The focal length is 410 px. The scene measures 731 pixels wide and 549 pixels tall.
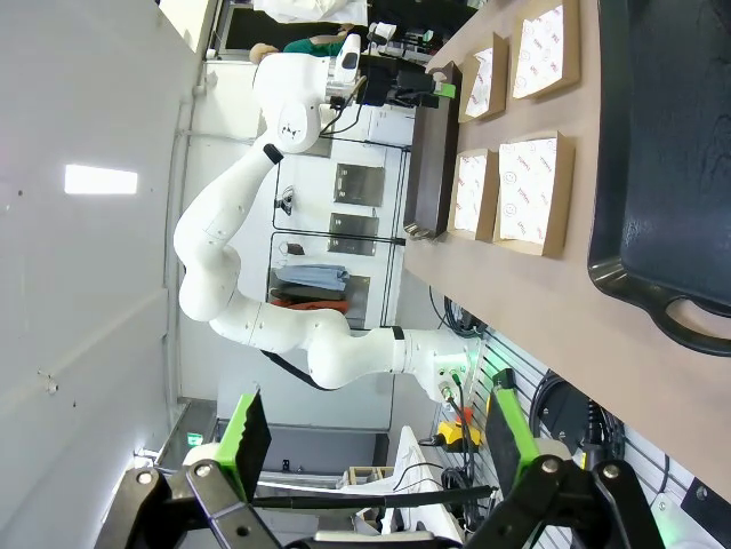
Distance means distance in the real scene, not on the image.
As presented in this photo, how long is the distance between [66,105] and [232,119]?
2.374m

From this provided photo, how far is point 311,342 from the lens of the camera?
0.911 m

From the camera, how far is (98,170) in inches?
90.04

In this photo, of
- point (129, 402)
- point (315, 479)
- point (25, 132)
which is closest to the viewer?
point (25, 132)

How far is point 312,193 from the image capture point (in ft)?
13.813

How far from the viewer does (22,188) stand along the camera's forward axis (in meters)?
1.497

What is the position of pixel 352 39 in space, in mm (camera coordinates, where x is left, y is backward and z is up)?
(32, -620, 413)

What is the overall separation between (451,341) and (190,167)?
3.911 metres

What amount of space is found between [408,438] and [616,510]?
3.973 feet

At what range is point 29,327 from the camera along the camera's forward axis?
5.377 feet

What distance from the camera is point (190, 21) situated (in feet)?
10.960

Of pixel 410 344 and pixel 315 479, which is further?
pixel 315 479

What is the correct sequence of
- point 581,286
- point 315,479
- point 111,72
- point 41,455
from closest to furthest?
1. point 581,286
2. point 41,455
3. point 111,72
4. point 315,479

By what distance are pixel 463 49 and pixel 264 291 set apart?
3.742m

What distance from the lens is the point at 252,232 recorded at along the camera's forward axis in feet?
13.610

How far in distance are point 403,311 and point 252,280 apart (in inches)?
62.77

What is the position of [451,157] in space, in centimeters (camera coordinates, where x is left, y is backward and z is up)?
(-16.3, -80.0, 25.5)

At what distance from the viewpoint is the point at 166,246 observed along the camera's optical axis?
3716mm

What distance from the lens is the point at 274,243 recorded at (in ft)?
13.781

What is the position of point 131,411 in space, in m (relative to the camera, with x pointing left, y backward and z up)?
(2.003, -2.965, -1.067)

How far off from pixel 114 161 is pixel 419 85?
8.836ft

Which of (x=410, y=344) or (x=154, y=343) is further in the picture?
(x=154, y=343)

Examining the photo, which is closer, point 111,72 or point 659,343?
point 659,343
